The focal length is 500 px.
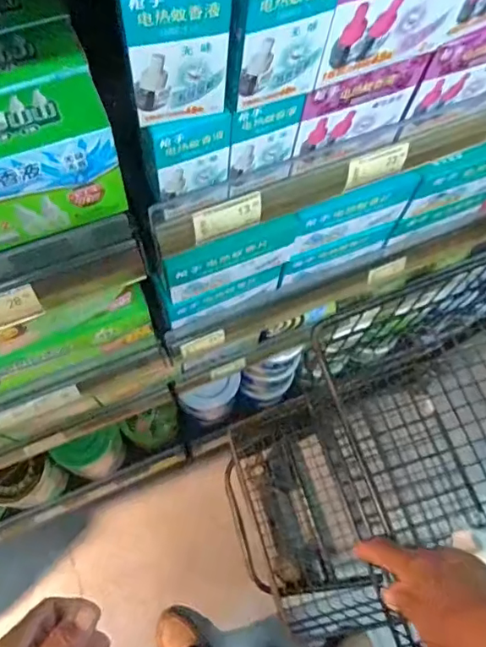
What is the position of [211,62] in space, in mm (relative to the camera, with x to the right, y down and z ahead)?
(-20, -163, 305)

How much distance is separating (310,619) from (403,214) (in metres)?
0.713

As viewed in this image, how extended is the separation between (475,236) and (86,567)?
3.618ft

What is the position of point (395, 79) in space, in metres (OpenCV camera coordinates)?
(0.124, -0.198, 0.403)

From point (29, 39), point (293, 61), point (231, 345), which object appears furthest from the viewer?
point (231, 345)

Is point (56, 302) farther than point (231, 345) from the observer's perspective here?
No

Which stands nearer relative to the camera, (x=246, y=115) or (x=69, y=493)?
(x=246, y=115)

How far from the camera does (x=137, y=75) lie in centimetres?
29.7

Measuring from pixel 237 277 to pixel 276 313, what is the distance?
189 mm

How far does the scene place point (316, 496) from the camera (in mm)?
1121

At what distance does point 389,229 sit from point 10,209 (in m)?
0.491

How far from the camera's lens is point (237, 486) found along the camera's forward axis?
1.130 m

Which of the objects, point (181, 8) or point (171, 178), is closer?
point (181, 8)

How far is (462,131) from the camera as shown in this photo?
506 mm

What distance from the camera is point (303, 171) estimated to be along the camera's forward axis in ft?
1.485

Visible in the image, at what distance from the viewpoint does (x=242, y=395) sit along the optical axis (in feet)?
3.787

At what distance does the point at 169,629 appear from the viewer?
111.8cm

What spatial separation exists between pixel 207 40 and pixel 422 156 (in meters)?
0.299

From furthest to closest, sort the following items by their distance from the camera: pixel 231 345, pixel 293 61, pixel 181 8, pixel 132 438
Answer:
pixel 132 438
pixel 231 345
pixel 293 61
pixel 181 8

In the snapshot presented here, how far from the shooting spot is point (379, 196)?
1.951ft

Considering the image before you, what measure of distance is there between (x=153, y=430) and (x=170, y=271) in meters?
0.662

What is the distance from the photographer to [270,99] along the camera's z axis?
35.3 cm

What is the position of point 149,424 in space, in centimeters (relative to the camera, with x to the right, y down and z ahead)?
(-20.8, 22.3, 109.9)
